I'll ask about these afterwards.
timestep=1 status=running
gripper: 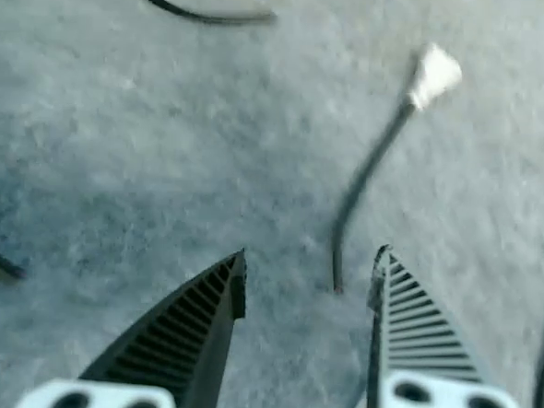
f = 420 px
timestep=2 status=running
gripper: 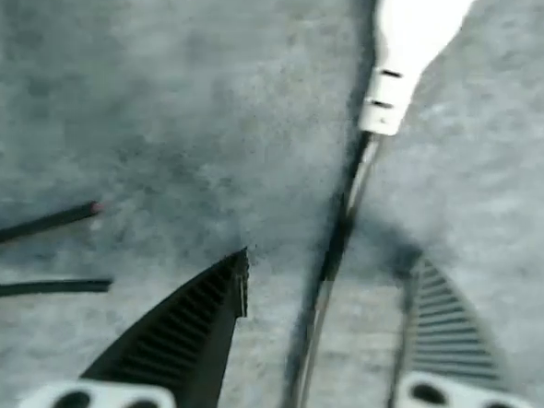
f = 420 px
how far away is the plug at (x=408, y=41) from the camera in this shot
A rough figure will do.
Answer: ~119 mm
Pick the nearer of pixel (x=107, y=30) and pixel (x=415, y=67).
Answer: Pixel (x=415, y=67)
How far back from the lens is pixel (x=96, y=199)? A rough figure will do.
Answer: ~154 mm
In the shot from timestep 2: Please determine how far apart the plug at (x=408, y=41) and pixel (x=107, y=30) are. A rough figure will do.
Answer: ~98 mm
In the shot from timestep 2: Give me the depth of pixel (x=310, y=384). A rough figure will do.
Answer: ~147 mm
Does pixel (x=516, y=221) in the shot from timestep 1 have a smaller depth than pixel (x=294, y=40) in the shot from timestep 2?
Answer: No
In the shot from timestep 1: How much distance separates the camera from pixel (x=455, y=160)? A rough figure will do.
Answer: ~246 mm
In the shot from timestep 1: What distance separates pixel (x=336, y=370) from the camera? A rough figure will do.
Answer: ~190 mm
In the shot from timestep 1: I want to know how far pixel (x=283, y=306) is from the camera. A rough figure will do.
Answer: ~217 mm
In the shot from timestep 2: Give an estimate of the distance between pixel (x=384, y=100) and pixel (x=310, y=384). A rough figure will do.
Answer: ~99 mm
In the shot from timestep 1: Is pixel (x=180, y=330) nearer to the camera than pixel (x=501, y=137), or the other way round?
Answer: Pixel (x=180, y=330)
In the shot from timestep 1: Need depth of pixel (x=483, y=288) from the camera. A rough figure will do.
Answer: ~196 mm
